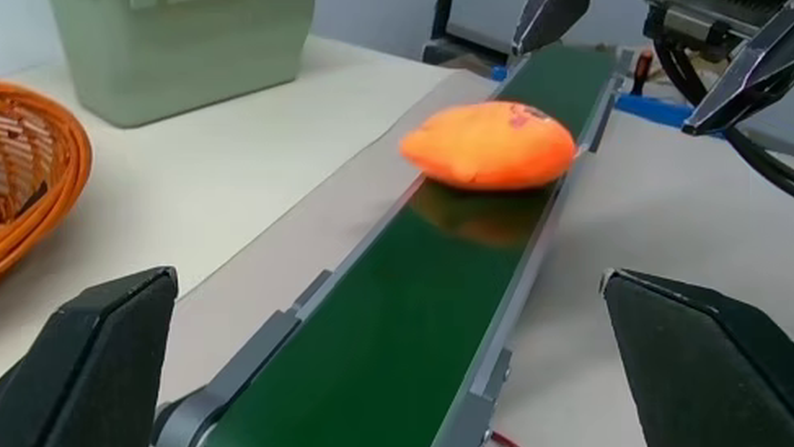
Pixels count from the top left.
the bright orange toy near (485, 146) span: 4.2 inches
the bright orange toy near (485, 146) aperture needed: 2.3 inches
camera-to-bright orange toy near (485, 146) distance: 14.9 inches
